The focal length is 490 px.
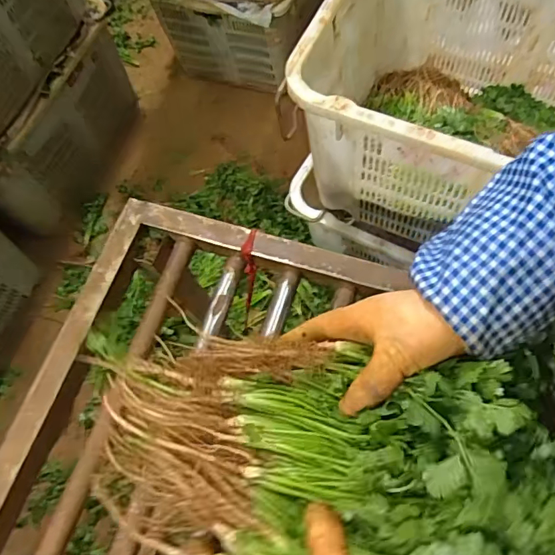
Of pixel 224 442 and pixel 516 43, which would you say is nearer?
pixel 224 442

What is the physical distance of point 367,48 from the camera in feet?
3.346

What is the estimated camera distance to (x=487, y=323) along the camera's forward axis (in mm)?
328

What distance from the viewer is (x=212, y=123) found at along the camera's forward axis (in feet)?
5.242

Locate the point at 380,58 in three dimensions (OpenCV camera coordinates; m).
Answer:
(0.237, -0.493, 1.042)

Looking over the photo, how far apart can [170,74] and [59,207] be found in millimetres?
631

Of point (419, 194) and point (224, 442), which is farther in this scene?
point (419, 194)

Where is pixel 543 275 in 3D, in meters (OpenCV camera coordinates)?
(0.186, -0.002, 0.322)

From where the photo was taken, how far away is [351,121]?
652 mm

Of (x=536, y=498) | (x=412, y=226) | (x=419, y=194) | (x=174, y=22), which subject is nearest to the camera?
(x=536, y=498)

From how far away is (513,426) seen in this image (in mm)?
313

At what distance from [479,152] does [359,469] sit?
0.446 m

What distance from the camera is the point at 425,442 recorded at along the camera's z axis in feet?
1.093

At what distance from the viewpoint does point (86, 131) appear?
1.430 m

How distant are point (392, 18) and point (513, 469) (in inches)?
36.75

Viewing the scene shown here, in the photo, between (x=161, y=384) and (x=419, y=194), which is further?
(x=419, y=194)

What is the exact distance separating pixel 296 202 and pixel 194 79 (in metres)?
0.875

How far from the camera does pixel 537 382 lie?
35.1cm

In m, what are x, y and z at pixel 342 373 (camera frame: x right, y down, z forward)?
(0.055, 0.074, 0.387)

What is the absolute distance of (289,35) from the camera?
137.6 cm

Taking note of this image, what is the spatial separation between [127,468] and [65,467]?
3.353ft

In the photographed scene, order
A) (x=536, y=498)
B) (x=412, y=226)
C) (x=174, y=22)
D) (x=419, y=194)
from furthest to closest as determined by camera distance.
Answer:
1. (x=174, y=22)
2. (x=412, y=226)
3. (x=419, y=194)
4. (x=536, y=498)

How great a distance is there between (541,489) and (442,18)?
0.950 meters
